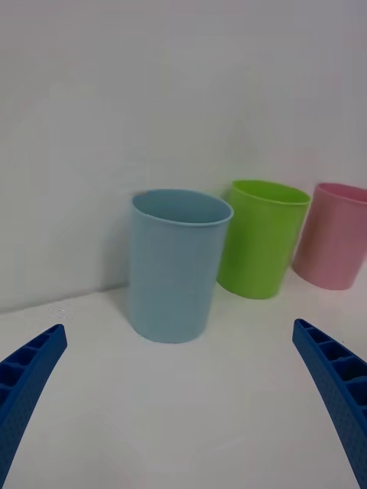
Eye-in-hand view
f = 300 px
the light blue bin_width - 5.8 in
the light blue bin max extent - 10.6 in
